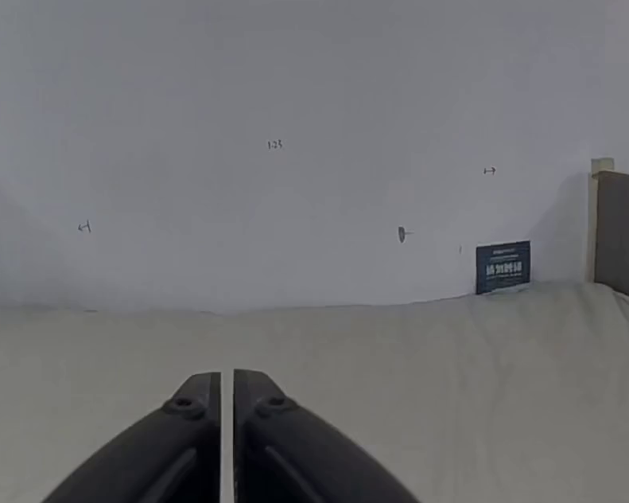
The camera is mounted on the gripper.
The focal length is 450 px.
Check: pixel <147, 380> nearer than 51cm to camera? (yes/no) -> No
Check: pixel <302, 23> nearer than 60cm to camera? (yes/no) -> No
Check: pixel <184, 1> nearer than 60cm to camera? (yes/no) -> No
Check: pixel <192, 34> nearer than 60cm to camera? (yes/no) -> No
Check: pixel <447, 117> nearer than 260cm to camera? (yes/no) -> Yes
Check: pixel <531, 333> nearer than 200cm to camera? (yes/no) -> Yes
